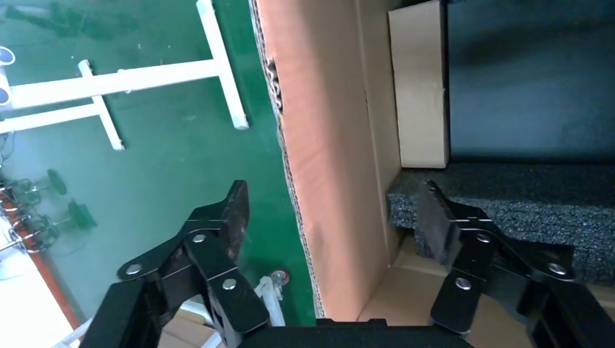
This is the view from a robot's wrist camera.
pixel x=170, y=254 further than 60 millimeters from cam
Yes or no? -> yes
